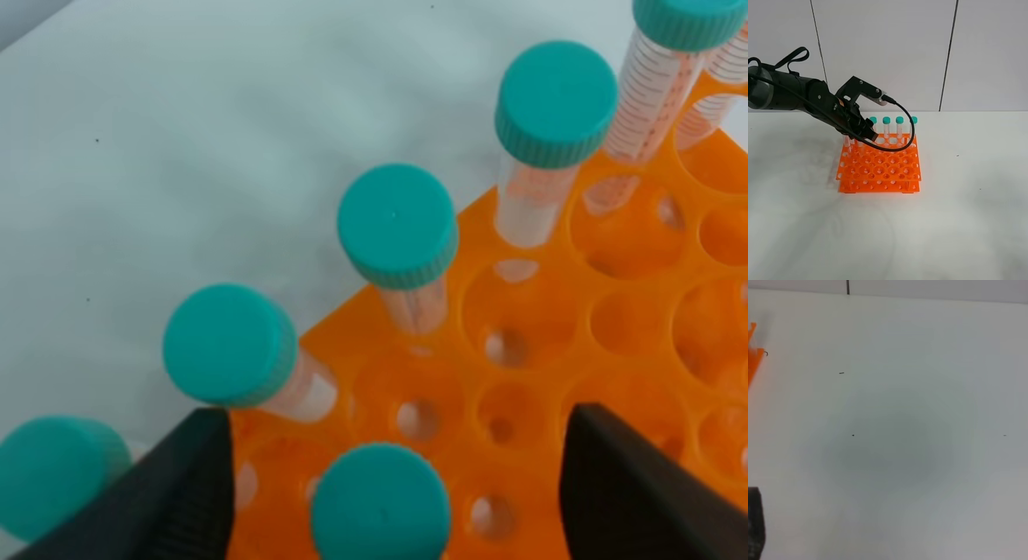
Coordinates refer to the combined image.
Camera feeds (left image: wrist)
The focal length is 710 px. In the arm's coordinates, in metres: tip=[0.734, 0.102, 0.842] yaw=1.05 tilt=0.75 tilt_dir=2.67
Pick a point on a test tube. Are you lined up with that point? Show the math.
Test tube: at (380, 505)
Going straight down, the gripper lands at: (399, 457)
Offset right in the picture ≈ -0.003 m
Offset up in the picture ≈ -0.009 m
Picture right, in the arm's axes = (cos(yaw), sin(yaw)) = (cos(1.05), sin(1.05)) = (0.498, 0.867)
Picture up, in the arm's axes = (-sin(yaw), cos(yaw)) = (-0.867, 0.498)
Move = offset right · picture right + offset up · picture up = -0.003 · (0.498, 0.867) + (-0.009) · (-0.867, 0.498) = (0.006, -0.007) m
Target = tip + move = (0.734, 0.102) + (0.006, -0.007) = (0.740, 0.095) m
Length of the move = √(0.006² + (-0.007)²) = 0.009 m
Lined up (within 0.02 m)? 0.009 < 0.02, so yes
